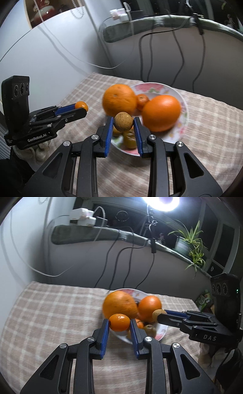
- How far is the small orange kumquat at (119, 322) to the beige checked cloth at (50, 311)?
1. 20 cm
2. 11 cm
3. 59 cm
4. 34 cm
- 1
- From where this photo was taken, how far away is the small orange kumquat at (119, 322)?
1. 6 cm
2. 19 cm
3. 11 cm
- 3
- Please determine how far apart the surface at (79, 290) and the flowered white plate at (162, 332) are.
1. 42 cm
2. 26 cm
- 2
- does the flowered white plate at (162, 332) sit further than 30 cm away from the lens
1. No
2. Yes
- 1
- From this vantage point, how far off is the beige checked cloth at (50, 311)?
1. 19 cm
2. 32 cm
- 1
